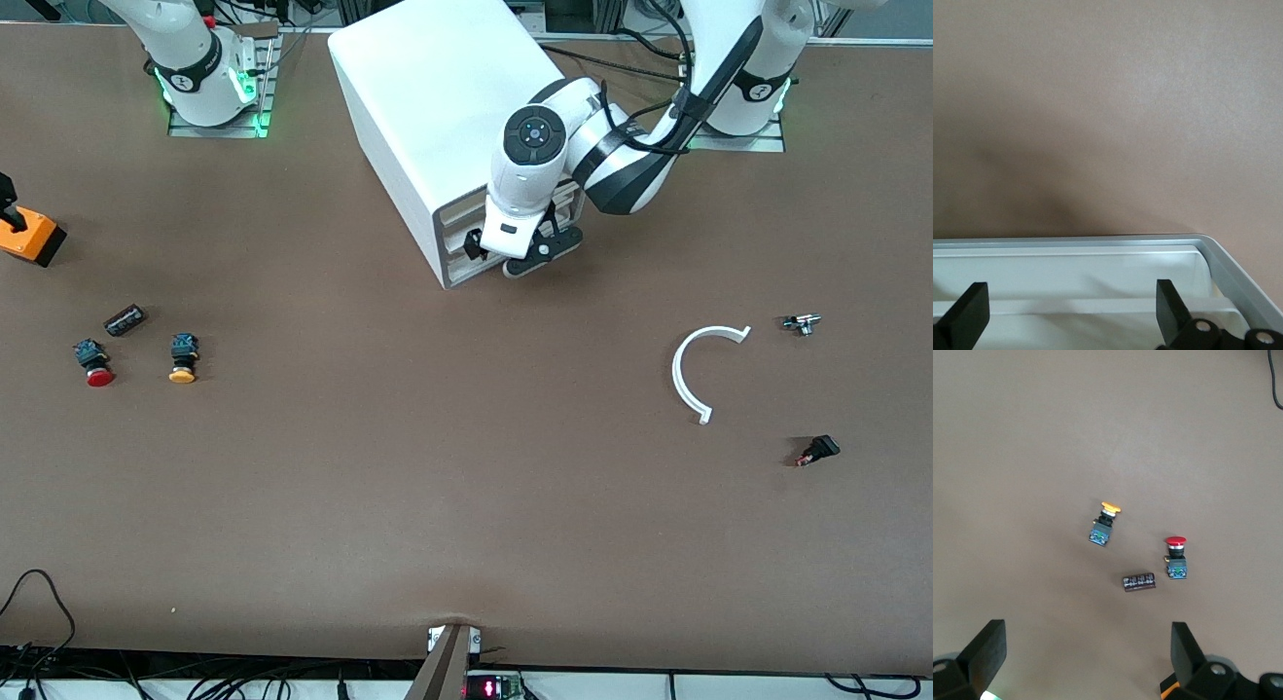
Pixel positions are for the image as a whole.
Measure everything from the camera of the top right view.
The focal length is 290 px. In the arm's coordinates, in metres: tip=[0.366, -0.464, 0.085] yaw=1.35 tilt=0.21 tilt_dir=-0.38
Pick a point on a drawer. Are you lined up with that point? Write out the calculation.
Drawer: pixel (1053, 272)
Going straight down, the gripper lands at: (1083, 220)
Gap right in the image ≈ -0.024 m
Gap up in the image ≈ -0.035 m
Image right, in the arm's axes = (cos(yaw), sin(yaw)) = (cos(1.35), sin(1.35)) = (0.219, 0.976)
Image up, in the arm's axes = (-sin(yaw), cos(yaw)) = (-0.976, 0.219)
Move = gap right × image right + gap up × image up = -0.024 × (0.219, 0.976) + (-0.035) × (-0.976, 0.219) = (0.029, -0.031) m
New position = tip + move = (0.366, -0.464) + (0.029, -0.031) = (0.395, -0.495) m
Distance to move = √(0.029² + (-0.031)²) = 0.042 m
Lined up (within 0.02 m)? 0.042 ≥ 0.02, so no
